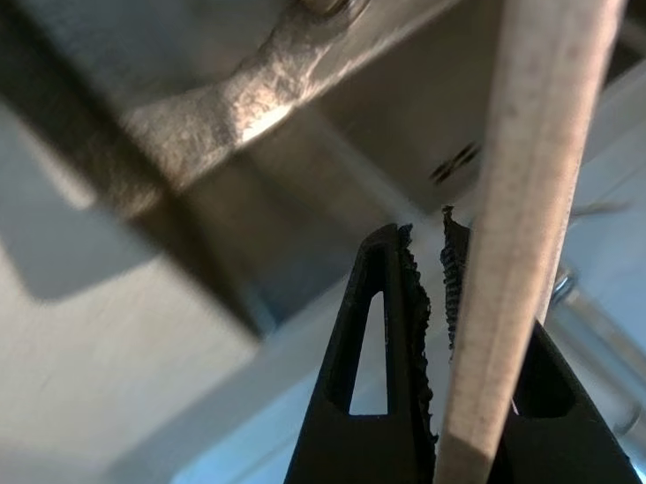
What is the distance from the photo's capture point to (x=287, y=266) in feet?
1.77

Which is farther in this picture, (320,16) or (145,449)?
(320,16)

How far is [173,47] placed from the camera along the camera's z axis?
50.0cm

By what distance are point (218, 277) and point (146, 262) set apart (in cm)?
20.0

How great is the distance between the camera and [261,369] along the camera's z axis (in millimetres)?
514

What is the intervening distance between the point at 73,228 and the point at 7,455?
19.0cm

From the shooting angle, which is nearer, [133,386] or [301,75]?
[133,386]

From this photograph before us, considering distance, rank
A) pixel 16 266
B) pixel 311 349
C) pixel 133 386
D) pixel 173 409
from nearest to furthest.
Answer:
1. pixel 16 266
2. pixel 133 386
3. pixel 173 409
4. pixel 311 349

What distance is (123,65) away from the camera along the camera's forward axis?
0.49 m

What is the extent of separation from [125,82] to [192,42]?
0.07 metres

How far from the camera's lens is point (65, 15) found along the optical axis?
1.432 ft

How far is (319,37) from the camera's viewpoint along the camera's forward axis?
1.901 feet

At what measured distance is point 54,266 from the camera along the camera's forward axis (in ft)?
1.00

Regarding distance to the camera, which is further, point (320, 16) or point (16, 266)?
point (320, 16)

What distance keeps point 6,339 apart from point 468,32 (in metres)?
0.53

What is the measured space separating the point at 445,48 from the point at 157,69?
0.987ft

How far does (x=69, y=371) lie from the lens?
1.204 feet

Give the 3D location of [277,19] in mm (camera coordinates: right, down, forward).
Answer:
(-41, -206, 540)

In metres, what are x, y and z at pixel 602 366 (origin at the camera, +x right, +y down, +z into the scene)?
(0.249, 0.111, 0.485)

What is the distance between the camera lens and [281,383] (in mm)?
557

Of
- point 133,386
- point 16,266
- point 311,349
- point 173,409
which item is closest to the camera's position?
point 16,266

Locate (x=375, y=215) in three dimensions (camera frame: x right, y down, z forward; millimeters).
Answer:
(50, -25, 541)

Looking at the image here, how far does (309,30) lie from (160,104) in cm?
16.2
